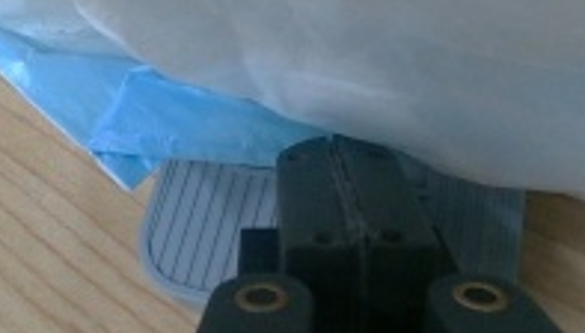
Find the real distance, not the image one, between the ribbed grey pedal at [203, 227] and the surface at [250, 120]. 1.2 inches
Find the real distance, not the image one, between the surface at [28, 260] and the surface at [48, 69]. 2.0 inches
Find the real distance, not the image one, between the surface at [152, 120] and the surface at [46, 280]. 2.2 inches
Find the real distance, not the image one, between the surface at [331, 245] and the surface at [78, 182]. 3.5 inches
